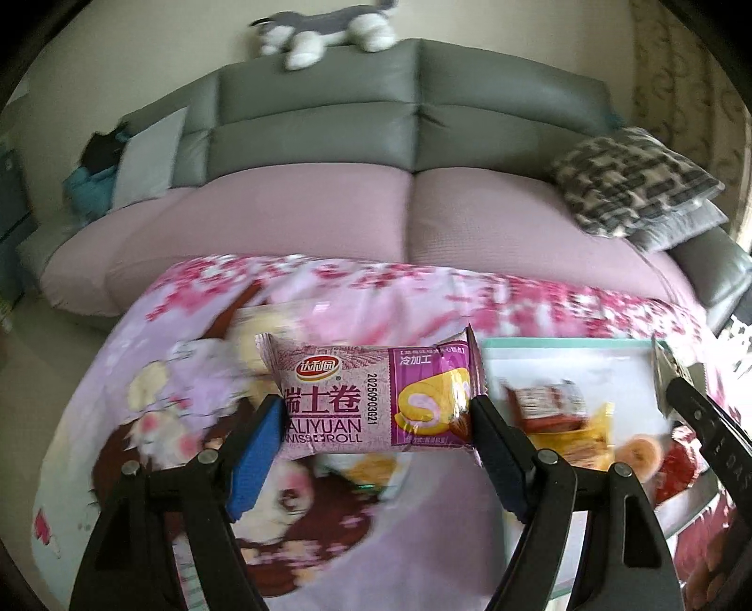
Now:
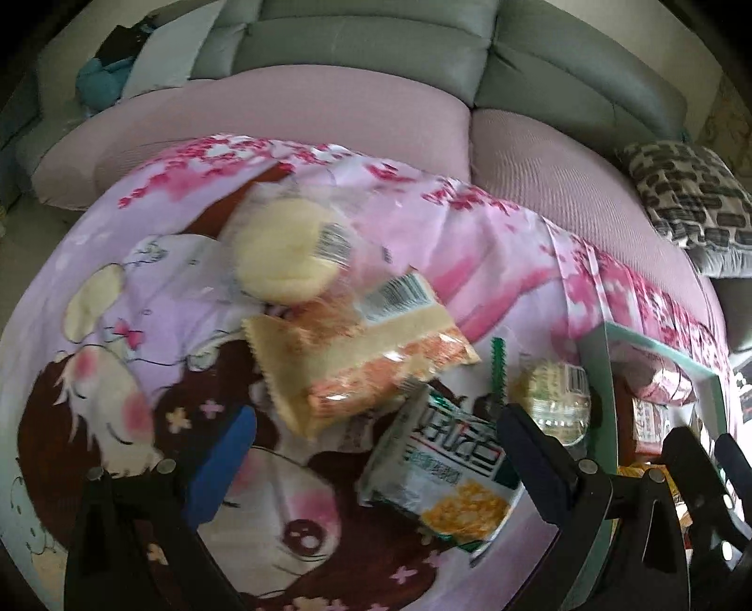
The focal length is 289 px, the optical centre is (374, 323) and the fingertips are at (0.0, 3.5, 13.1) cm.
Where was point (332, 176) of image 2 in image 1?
[292, 283]
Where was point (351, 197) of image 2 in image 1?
[304, 298]
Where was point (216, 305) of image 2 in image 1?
[231, 379]
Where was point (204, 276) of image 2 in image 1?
[221, 363]
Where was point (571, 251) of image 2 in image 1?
[478, 290]
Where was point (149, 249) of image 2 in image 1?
[182, 350]
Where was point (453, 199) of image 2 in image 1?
[375, 280]
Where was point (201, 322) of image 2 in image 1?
[223, 389]
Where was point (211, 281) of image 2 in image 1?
[226, 366]
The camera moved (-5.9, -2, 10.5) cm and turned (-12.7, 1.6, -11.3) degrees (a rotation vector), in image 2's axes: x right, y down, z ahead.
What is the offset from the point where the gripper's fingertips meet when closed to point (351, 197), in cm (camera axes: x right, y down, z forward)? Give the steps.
In image 1: (304, 298)
Lens distortion: small
Without the rotation = (304, 298) rotated by (12.7, -1.6, 11.3) degrees = (305, 216)
Disparity in x = 305 - 351 = -46 px
Pixels from centre = 305 - 374 = -69 px
Depth = (focal length * move right - pixels from centre * move ahead) / disparity = (289 * (-5.9) - (-69) * 10.5) / (-46) = (-1705.1 - (-724.5)) / (-46) = -980.6 / (-46) = 21.3 cm
Right of the camera ≈ -1.8 cm
Down from the camera ≈ -10.1 cm
Offset = (right, down, depth) - fingertips = (-1.8, -10.1, 21.3) - (0.0, 3.5, 13.1) = (-1.8, -13.6, 8.2) cm
Would closing now pinch that exact spot? no
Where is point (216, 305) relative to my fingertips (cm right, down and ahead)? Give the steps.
In image 1: (231, 379)
Lens distortion: too large to triangulate
Depth ≈ 14.2 cm
Right of the camera ≈ -8.7 cm
Down from the camera ≈ -1.0 cm
Offset = (right, down, depth) - fingertips = (-8.7, -1.0, 14.2) - (0.0, 3.5, 13.1) = (-8.7, -4.5, 1.1) cm
Would closing now pinch that exact spot? no
